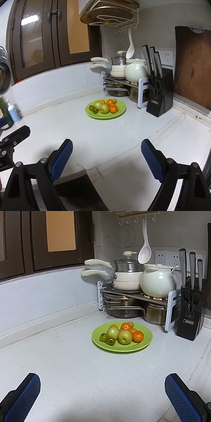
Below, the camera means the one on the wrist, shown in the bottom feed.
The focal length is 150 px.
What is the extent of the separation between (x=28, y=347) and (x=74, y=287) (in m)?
0.36

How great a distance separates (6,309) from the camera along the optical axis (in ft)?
1.69

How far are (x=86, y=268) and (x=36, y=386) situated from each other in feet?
2.33

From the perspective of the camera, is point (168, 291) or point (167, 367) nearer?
point (167, 367)

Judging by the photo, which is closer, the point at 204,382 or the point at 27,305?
the point at 204,382

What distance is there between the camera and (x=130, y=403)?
29.0 centimetres

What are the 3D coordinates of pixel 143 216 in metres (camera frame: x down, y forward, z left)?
(-0.485, 0.592, -0.183)

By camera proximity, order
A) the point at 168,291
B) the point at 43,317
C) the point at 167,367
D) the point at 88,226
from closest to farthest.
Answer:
the point at 167,367 → the point at 168,291 → the point at 43,317 → the point at 88,226

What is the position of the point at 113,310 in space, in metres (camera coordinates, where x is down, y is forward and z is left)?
(-0.030, 0.732, -0.039)

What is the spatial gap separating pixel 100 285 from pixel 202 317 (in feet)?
1.68

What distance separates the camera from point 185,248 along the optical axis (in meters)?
0.58

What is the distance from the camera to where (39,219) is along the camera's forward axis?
1.819ft

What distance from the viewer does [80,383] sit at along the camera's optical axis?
1.161 feet

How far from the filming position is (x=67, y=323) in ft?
2.29

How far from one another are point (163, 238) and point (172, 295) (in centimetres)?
34.5

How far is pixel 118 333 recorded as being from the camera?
1.715ft

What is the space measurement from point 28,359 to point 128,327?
0.38m

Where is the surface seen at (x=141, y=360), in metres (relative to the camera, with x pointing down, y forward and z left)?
(0.131, 0.431, -0.109)

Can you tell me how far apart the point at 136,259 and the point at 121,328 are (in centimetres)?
36.6

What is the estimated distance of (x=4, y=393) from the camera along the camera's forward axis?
0.30m

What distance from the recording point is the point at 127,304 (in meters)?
0.70

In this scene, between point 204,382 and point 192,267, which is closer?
point 204,382

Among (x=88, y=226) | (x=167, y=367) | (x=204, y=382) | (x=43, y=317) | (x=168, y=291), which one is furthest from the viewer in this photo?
(x=88, y=226)
